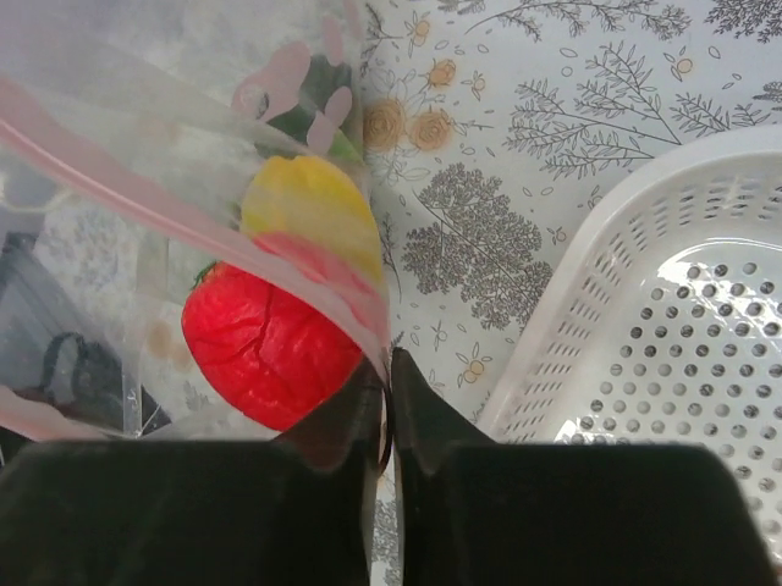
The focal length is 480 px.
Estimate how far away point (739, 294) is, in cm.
24.5
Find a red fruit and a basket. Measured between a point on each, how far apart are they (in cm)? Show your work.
Red fruit: pixel (275, 359), depth: about 15.2 cm
Basket: pixel (650, 342), depth: about 26.3 cm
Difference across the image: about 18.0 cm
Depth difference = 26.3 - 15.2 = 11.1 cm
Straight-line distance = sqrt(difference across the image^2 + depth difference^2) = sqrt(18.0^2 + 11.1^2) = 21.1 cm
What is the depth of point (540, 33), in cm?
29.7
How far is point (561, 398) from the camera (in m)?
0.28
